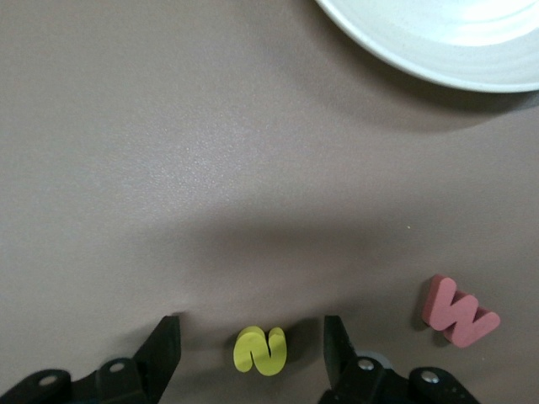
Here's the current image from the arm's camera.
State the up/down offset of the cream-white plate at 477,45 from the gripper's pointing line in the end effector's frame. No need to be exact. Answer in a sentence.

In the end effector frame, the vertical misalignment between the approach axis and the cream-white plate at 477,45 is 137 millimeters up.

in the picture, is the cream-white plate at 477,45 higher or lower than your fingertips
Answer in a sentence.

The cream-white plate at 477,45 is higher in the picture.

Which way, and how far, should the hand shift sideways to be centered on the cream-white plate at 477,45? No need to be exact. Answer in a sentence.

With respect to the gripper tips, the lateral displacement of the cream-white plate at 477,45 is 106 millimeters right.

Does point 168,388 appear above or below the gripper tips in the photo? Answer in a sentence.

Point 168,388 appears below the gripper tips in the photo.

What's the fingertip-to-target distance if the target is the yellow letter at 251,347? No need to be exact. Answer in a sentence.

The separation between the fingertips and the yellow letter at 251,347 measures 15 millimeters.

